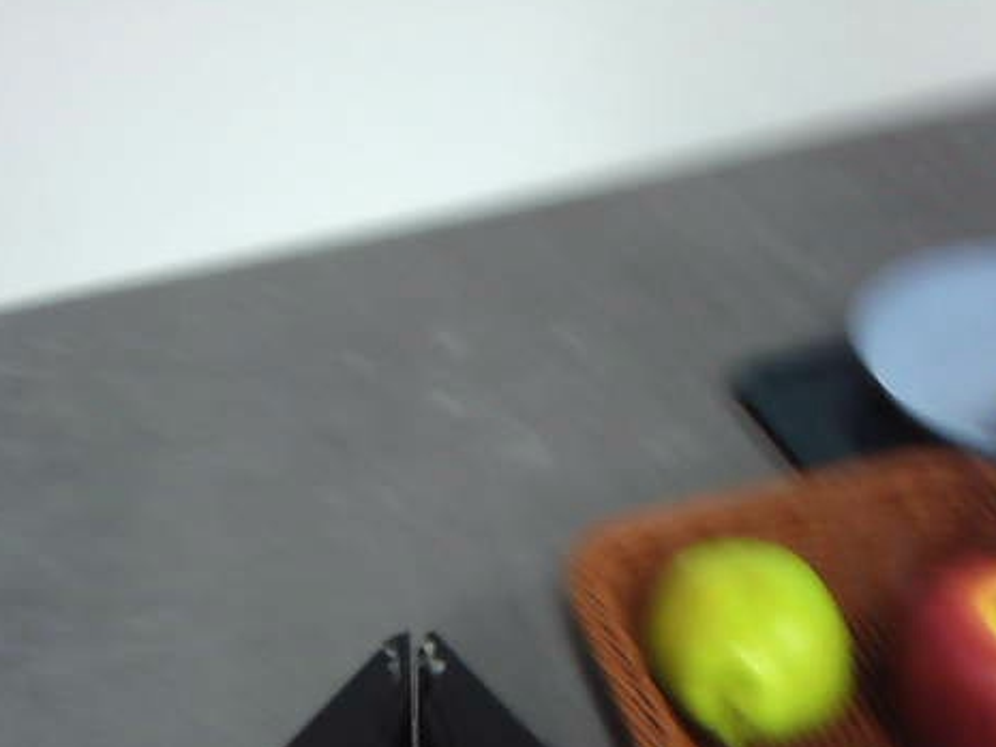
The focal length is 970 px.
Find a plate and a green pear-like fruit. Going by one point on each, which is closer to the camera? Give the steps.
Plate: pixel (952, 324), depth ≈ 60.0 cm
Green pear-like fruit: pixel (748, 638), depth ≈ 34.4 cm
Compare the depths: 34.4 < 60.0
Answer: green pear-like fruit
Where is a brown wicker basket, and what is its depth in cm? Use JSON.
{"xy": [877, 521], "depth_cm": 42.8}
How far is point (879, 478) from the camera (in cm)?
42.4
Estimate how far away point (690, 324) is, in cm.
65.8
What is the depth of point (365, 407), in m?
0.64
